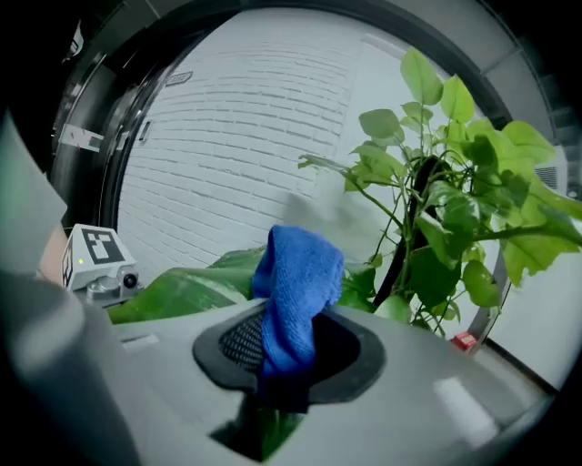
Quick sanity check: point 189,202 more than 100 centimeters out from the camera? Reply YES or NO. NO.
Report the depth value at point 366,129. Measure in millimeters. Around 277 millimeters.
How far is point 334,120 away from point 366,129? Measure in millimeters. Around 355 millimeters.
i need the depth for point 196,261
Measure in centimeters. Around 61.6 centimeters.
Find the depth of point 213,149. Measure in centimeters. Around 54.6 centimeters.
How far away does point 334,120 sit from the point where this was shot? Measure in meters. Around 0.519 meters.
